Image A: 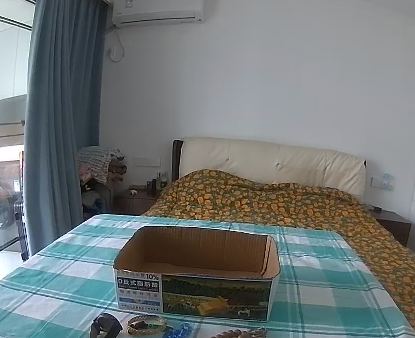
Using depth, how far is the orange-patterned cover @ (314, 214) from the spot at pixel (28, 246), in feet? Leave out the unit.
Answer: 6.8
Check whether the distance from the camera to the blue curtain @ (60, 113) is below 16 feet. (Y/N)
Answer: Y
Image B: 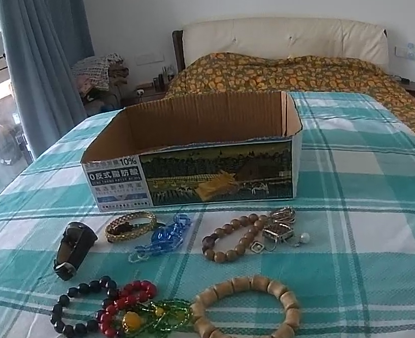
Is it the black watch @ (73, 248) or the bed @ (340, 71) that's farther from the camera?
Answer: bed
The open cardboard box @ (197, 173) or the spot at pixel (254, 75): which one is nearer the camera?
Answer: open cardboard box @ (197, 173)
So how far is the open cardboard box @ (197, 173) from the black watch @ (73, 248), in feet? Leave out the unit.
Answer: 0.6
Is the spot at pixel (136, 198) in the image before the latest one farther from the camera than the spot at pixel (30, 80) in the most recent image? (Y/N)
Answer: Y
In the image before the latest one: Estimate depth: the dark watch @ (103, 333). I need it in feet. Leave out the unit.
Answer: 1.3
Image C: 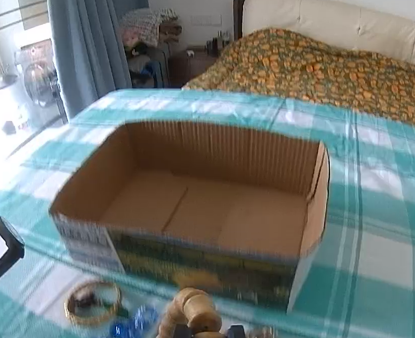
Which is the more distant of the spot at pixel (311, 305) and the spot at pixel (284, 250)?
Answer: spot at pixel (284, 250)
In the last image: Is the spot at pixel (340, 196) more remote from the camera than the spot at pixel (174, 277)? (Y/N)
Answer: Y
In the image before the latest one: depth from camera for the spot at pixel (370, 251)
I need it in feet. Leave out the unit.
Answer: 0.9
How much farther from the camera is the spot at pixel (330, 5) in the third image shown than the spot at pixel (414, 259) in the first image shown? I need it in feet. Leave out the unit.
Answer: 1.4
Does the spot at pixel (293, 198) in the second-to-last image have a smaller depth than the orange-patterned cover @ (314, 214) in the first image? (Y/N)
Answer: Y
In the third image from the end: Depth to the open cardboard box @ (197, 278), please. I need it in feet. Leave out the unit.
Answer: 1.5
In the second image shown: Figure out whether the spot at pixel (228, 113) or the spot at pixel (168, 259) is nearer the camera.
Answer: spot at pixel (168, 259)
